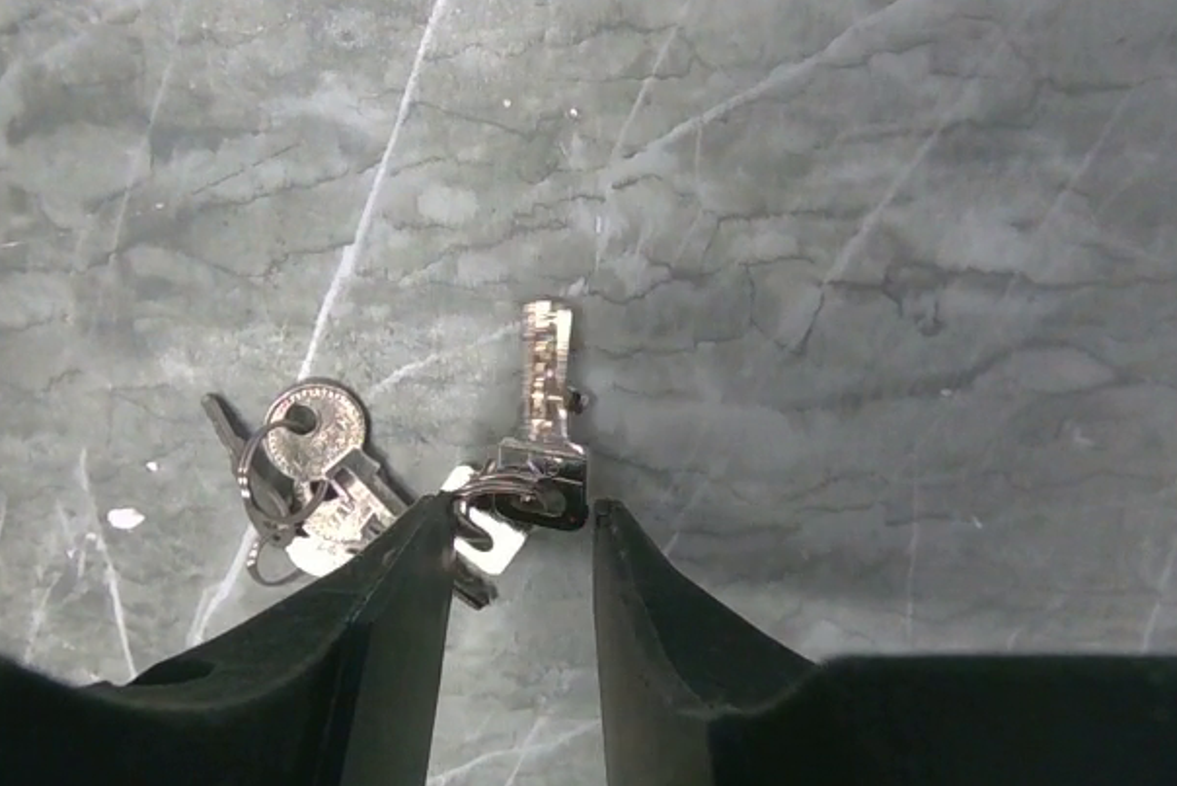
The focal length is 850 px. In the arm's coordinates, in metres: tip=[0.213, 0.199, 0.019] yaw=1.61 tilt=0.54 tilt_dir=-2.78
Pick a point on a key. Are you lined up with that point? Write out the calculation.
Key: pixel (538, 451)
Where the gripper would land: (526, 498)
Gap right in the image ≈ 0.002 m
Gap up in the image ≈ 0.009 m
Image right, in the arm's axes = (cos(yaw), sin(yaw)) = (cos(1.61), sin(1.61)) = (-0.039, 0.999)
Image up, in the arm's axes = (-sin(yaw), cos(yaw)) = (-0.999, -0.039)
Move = gap right * image right + gap up * image up = 0.002 * (-0.039, 0.999) + 0.009 * (-0.999, -0.039) = (-0.009, 0.002) m
Goal = tip + move = (0.213, 0.199) + (-0.009, 0.002) = (0.204, 0.201) m
Length of the move = sqrt((-0.009)^2 + 0.002^2) = 0.009 m
Lined up (within 0.02 m)? 0.009 < 0.02, so yes
